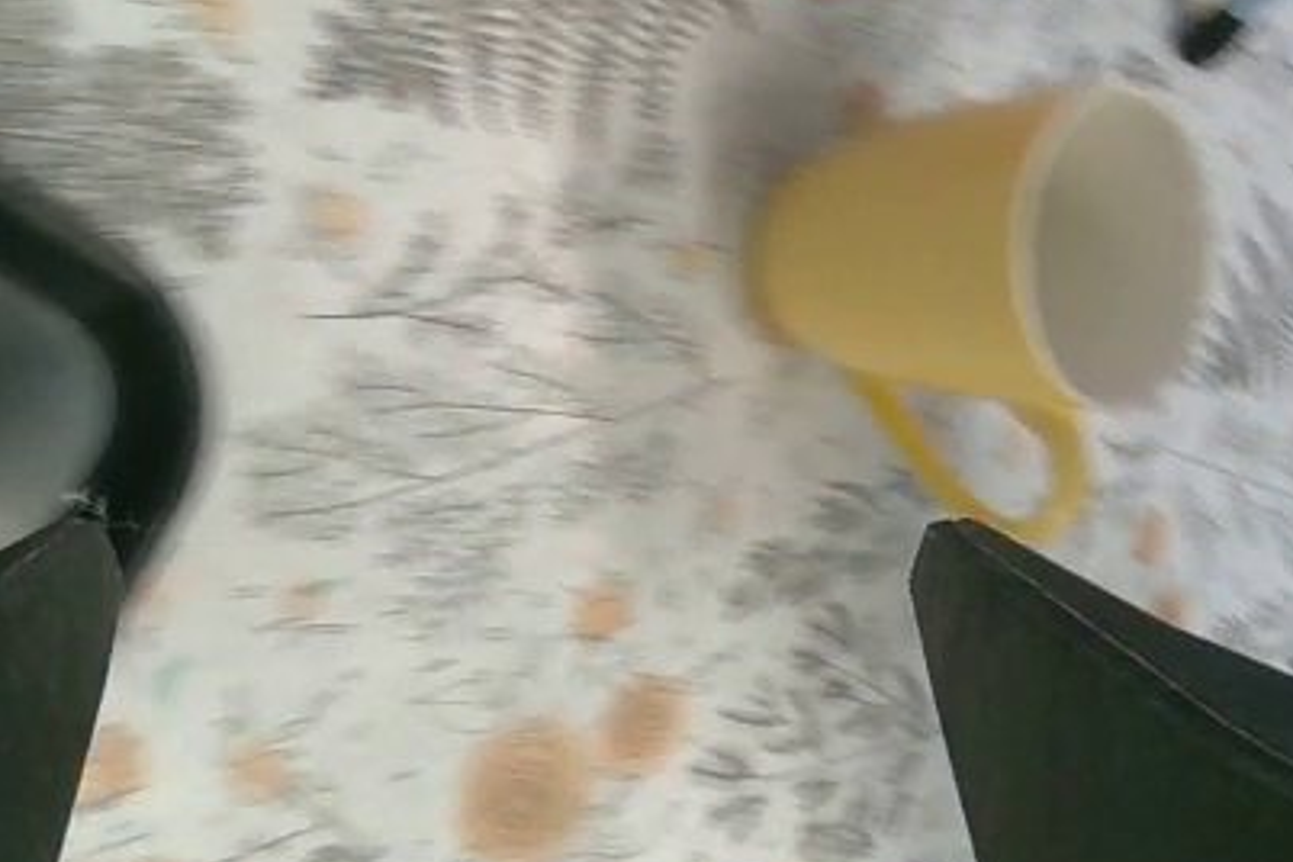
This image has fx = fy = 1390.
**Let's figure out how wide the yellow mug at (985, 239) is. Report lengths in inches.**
4.4

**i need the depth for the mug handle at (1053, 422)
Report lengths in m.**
0.348

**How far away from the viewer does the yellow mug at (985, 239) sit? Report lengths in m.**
0.324

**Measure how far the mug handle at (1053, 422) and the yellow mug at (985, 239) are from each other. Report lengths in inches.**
2.2

